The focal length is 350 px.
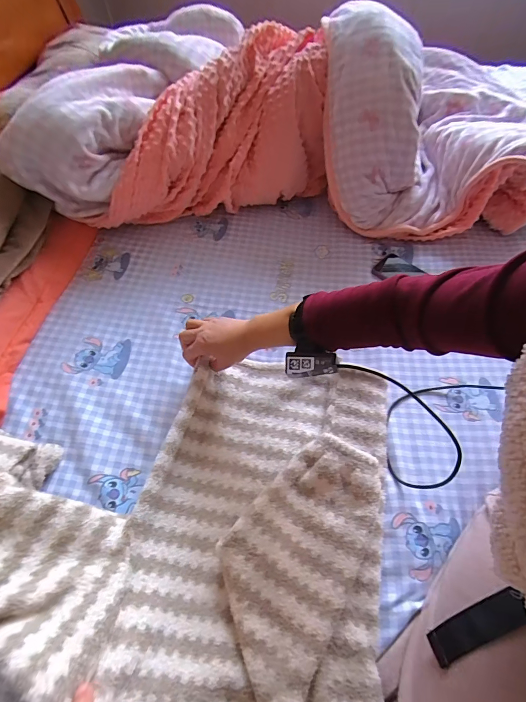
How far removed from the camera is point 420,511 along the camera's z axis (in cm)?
49.7

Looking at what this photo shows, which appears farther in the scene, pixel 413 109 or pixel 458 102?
pixel 458 102

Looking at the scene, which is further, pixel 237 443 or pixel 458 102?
pixel 458 102

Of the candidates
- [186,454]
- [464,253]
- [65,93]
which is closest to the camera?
[186,454]

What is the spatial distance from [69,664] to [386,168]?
0.92 m

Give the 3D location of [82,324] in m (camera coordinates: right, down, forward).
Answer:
(-0.360, -0.053, 0.707)

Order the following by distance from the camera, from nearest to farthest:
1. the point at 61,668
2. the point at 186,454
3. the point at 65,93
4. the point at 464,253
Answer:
the point at 61,668 → the point at 186,454 → the point at 65,93 → the point at 464,253

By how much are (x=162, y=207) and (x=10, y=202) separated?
0.957 feet

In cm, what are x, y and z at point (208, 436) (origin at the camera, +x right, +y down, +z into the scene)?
(-8.4, 13.2, 53.8)

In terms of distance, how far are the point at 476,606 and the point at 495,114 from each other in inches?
41.66

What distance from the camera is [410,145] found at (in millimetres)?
706

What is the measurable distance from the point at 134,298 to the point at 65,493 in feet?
1.29

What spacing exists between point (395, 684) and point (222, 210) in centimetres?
91.1

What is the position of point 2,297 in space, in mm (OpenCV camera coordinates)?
(-476, -99, 655)

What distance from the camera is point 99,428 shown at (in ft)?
1.87

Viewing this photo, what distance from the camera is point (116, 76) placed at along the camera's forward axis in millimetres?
771

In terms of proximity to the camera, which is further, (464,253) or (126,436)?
(464,253)

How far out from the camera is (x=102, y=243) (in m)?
0.83

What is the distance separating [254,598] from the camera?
16.22 inches

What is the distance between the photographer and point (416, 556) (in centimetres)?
46.8

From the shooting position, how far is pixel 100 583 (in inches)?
16.07

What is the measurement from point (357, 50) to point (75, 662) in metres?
1.07

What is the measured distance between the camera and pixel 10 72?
1.33 meters
